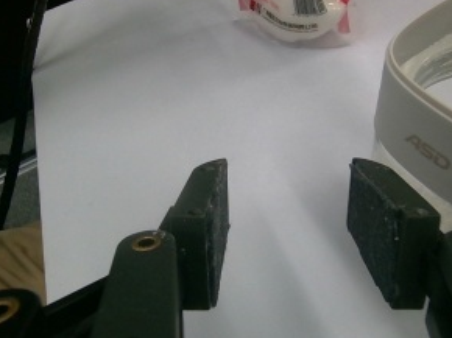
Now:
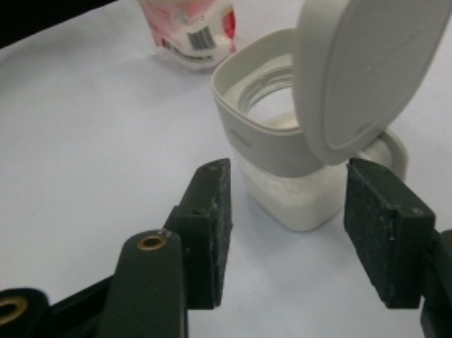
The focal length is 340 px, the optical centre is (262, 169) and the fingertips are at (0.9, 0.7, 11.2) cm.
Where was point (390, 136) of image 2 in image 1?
out of view
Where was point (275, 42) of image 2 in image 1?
out of view
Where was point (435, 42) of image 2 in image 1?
out of view
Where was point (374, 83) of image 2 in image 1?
out of view
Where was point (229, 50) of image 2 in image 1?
[340, 19]
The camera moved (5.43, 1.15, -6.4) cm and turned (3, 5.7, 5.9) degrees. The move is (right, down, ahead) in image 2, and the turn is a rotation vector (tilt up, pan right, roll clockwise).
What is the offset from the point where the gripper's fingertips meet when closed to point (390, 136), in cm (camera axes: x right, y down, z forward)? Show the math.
Same point in image 1: out of view, so can't triangulate
Depth by eye ≈ 15.7 cm
Right of the camera = (x - centre x) × depth / focal length = (390 - 262) × 15.7 / 340 = 5.9 cm
Down from the camera = (y - centre y) × depth / focal length = (136 - 169) × 15.7 / 340 = -1.5 cm
From the fingertips = (right, down, depth) - fingertips = (5.9, -1.5, 15.7) - (0.9, 0.7, 11.2) = (5.0, -2.2, 4.5) cm
Between the fingers? no
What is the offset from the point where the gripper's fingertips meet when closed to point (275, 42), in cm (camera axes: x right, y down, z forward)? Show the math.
Same point in image 1: out of view, so can't triangulate
Depth by eye ≈ 20.3 cm
Right of the camera = (x - centre x) × depth / focal length = (275 - 262) × 20.3 / 340 = 0.8 cm
Down from the camera = (y - centre y) × depth / focal length = (42 - 169) × 20.3 / 340 = -7.6 cm
From the fingertips = (right, down, depth) - fingertips = (0.8, -7.6, 20.3) - (0.9, 0.7, 11.2) = (-0.1, -8.3, 9.1) cm
Between the fingers? no
